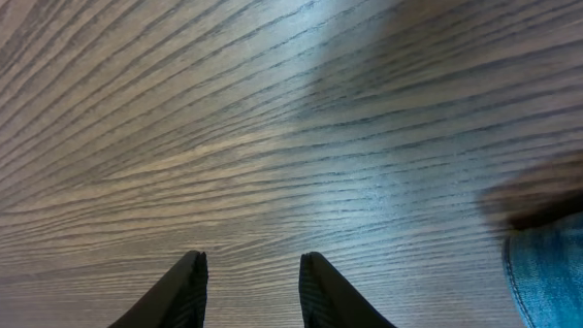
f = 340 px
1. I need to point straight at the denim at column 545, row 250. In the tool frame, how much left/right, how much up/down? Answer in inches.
right: 4.7 inches, down: 0.9 inches
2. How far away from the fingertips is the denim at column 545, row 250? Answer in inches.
5.0 inches
